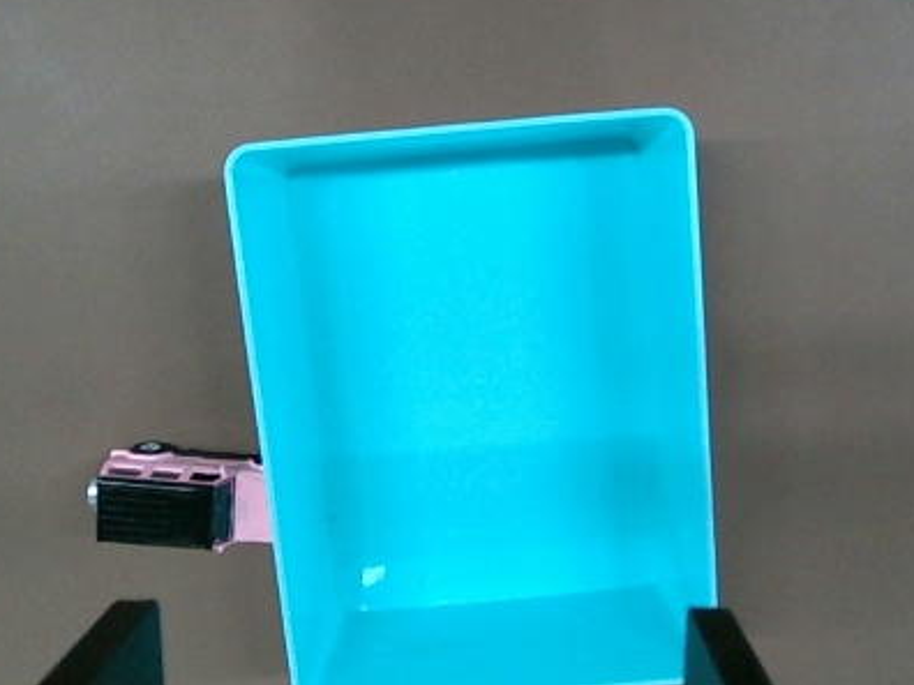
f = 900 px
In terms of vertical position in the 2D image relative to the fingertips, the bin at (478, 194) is further up.
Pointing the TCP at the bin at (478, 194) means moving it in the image up.
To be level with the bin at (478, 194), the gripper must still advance 16.0 inches.
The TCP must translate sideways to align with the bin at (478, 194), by 0.3 inches right.
